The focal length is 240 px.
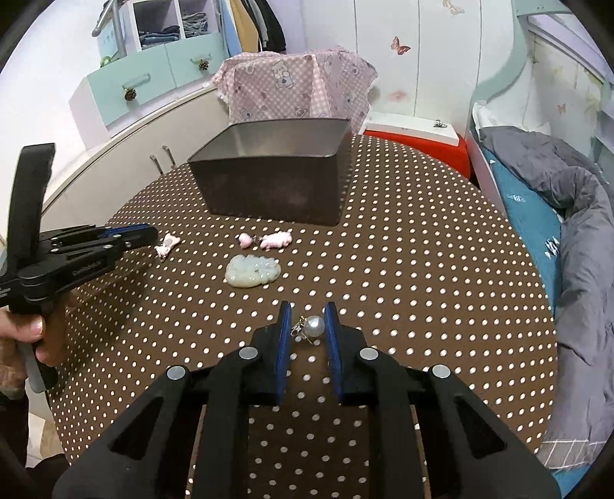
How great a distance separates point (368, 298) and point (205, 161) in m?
0.177

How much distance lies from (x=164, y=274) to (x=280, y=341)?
164mm

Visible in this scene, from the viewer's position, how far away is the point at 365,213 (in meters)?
0.213

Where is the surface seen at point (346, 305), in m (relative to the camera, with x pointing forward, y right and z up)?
(0.156, 0.027, -0.037)

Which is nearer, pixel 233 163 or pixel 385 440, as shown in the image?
pixel 385 440

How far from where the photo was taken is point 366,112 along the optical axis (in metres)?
1.166

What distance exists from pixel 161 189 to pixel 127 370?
27.2cm

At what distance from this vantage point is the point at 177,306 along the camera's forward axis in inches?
6.60

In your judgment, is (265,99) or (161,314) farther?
(265,99)

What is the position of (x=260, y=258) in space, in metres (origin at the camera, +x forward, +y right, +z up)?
(0.183, -0.035, -0.007)

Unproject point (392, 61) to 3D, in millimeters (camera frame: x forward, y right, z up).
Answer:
(1053, 540, 1172)

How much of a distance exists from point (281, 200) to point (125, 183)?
2.431 feet

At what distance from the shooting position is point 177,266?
0.646 feet

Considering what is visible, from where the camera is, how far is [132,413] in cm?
4.0

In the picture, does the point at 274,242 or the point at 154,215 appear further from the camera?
the point at 154,215

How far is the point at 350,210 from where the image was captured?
0.219 metres

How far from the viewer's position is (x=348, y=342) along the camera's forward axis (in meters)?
0.083

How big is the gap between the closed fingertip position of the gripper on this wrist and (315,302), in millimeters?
31

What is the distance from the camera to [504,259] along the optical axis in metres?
0.159

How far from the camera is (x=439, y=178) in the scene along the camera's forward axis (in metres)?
0.240

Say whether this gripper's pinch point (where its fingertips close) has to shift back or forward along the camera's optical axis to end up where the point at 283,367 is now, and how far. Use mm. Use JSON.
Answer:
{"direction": "back", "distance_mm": 55}

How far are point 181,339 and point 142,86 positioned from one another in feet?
3.228

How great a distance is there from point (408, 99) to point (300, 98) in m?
0.870

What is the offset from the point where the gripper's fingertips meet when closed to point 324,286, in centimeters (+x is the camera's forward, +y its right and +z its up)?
(3.9, 1.2, 1.1)

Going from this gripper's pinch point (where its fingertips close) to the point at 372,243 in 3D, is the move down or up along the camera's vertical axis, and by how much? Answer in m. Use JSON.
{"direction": "up", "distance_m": 0.043}

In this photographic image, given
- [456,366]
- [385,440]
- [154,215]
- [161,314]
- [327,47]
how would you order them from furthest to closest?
[327,47], [154,215], [161,314], [456,366], [385,440]

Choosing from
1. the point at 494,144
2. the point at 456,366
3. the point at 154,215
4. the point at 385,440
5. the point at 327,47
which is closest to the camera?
the point at 385,440
